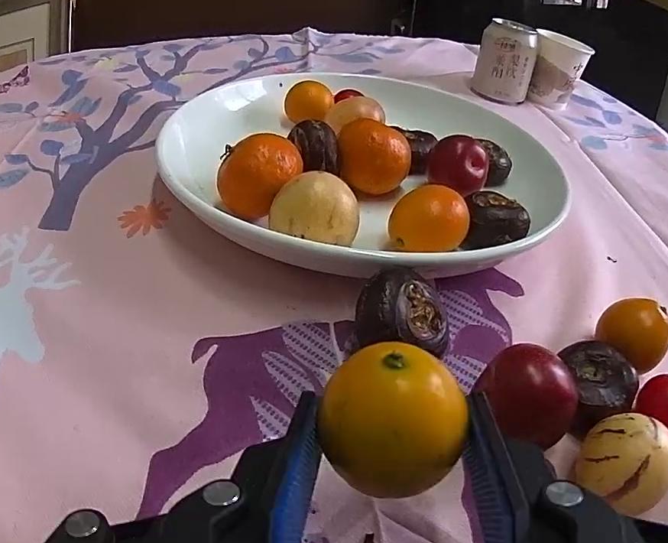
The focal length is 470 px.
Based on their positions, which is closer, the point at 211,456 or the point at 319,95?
the point at 211,456

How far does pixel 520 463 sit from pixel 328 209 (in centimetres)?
14.6

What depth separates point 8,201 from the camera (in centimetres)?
26.0

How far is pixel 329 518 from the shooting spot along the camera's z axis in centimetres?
14.0

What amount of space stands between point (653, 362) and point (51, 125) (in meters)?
0.474

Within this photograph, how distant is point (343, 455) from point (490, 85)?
48.0cm

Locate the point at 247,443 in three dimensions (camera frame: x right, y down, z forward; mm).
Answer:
(-32, 61, 159)

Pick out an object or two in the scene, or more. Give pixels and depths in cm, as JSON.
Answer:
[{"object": "white plate", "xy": [199, 169], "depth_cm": 27.2}, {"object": "desk", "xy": [16, 398], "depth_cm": 15.7}]

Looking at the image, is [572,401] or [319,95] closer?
[572,401]

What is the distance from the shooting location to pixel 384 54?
55.7 cm

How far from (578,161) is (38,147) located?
46.7 cm

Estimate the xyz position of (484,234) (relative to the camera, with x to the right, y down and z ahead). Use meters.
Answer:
(0.076, -0.019, 0.230)

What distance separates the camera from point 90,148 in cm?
32.0

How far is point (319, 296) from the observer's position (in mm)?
219

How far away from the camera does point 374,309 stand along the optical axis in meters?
0.173

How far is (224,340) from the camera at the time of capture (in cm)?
19.4

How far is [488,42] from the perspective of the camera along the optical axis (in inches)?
17.92

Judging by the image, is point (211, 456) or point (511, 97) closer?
point (211, 456)
